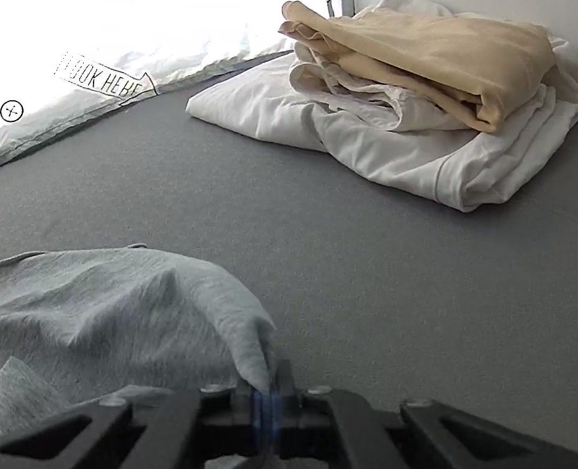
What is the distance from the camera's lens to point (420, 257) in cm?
29.8

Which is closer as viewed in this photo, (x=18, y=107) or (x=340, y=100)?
(x=340, y=100)

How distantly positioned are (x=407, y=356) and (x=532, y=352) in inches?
2.91

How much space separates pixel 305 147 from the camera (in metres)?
0.408

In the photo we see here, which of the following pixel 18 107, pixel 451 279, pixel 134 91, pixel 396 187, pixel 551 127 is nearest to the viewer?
pixel 451 279

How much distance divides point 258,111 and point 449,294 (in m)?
0.255

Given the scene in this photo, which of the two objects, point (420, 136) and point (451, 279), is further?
point (420, 136)

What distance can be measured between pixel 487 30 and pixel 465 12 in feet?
0.606

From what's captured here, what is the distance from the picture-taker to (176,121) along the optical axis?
0.497 metres

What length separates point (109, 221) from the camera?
358mm

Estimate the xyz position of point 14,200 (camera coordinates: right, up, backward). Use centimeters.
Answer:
(-27.4, 3.7, -40.6)

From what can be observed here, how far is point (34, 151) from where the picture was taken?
1.599 feet

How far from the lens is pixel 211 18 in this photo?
58.1 centimetres

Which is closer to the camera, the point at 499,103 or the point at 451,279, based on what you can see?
the point at 451,279

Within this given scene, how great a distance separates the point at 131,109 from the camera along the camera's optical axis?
541 mm

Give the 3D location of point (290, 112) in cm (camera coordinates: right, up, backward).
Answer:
(0.2, 10.5, -39.2)

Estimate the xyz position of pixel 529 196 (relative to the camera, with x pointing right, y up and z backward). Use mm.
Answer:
(196, 32, -341)

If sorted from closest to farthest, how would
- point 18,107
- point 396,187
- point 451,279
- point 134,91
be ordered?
point 451,279 < point 396,187 < point 18,107 < point 134,91

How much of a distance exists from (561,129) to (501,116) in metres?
0.116

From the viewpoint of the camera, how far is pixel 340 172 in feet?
1.263

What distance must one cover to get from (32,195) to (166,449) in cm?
42.0

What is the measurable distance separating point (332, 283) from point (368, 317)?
3.5 centimetres

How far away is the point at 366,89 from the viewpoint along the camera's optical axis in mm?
406
